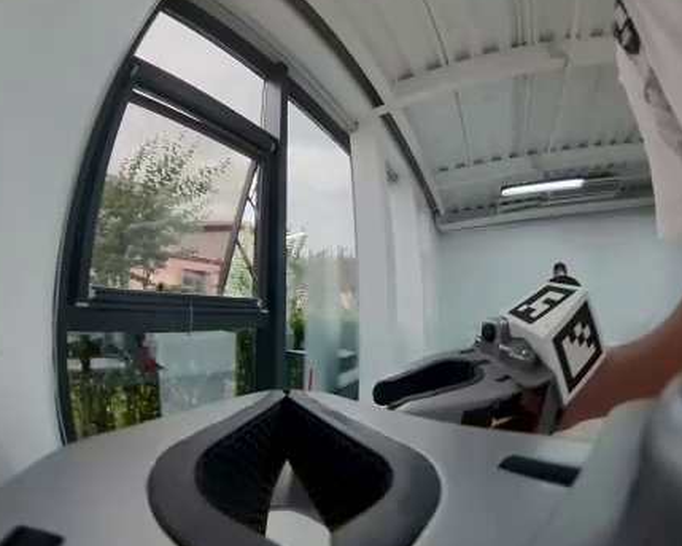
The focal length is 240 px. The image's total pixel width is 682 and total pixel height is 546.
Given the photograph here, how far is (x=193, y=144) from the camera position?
78.7 centimetres

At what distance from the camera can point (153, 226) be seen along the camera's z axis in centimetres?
64.9

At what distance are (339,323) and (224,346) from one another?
3.332 ft

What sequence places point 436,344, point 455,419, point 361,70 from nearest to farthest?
point 455,419, point 361,70, point 436,344

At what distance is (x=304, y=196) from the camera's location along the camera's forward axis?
1.52 metres

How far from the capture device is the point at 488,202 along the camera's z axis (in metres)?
4.00

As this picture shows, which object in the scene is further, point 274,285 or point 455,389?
point 274,285

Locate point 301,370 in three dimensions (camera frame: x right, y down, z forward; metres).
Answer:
(-0.231, 0.605, 1.412)

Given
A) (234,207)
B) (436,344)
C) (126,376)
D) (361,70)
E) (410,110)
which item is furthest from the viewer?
(436,344)

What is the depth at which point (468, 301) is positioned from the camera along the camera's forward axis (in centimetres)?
376.9

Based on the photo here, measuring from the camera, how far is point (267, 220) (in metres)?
1.03

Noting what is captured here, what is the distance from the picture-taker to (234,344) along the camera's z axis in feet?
3.27

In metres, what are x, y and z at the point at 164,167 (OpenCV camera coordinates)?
(-0.627, -0.400, 0.687)

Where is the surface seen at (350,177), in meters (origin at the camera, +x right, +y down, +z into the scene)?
(0.107, -0.876, 2.161)

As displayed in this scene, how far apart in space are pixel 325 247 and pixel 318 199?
344 mm

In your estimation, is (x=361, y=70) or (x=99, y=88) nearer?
(x=99, y=88)

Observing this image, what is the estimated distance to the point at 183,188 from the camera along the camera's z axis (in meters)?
0.76

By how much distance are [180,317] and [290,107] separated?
1.54m

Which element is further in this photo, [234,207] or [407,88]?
[407,88]

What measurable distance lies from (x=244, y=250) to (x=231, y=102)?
804 millimetres

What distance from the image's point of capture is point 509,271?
3597 mm

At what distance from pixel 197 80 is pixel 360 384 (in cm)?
203.6

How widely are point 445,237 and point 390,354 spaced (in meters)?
3.13
